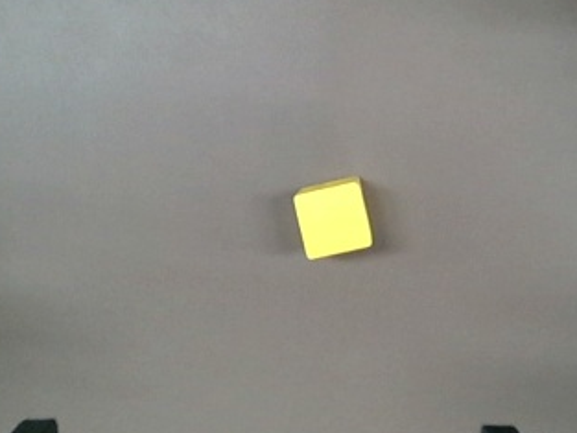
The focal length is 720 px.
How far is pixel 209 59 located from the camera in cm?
56.7

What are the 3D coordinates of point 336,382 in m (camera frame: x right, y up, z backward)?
(0.040, -0.136, -0.591)

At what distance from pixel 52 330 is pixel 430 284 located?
319 mm

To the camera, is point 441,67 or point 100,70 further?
point 100,70

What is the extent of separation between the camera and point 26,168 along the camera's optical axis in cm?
60.0

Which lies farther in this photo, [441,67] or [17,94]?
[17,94]

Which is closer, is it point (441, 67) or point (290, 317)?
point (441, 67)

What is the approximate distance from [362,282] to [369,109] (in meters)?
0.139

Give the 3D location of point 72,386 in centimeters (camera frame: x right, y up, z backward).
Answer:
(-18.2, -14.3, -62.1)

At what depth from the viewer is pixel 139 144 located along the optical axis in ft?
1.917

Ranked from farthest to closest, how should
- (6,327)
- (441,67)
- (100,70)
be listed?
1. (6,327)
2. (100,70)
3. (441,67)

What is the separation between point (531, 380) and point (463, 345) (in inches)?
2.42

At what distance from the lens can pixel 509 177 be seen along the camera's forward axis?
55.0 centimetres

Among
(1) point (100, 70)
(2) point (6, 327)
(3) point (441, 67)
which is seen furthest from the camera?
(2) point (6, 327)

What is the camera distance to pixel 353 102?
558mm

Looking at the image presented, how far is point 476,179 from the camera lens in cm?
55.3

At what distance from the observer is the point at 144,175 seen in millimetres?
588

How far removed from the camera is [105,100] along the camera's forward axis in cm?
58.3

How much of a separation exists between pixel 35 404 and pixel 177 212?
0.211 m

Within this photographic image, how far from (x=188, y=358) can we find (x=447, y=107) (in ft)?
0.965

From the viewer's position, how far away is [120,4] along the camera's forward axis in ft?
1.871

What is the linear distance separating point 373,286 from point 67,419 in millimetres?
287

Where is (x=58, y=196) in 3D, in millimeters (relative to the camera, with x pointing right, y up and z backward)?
(-190, 17, -599)
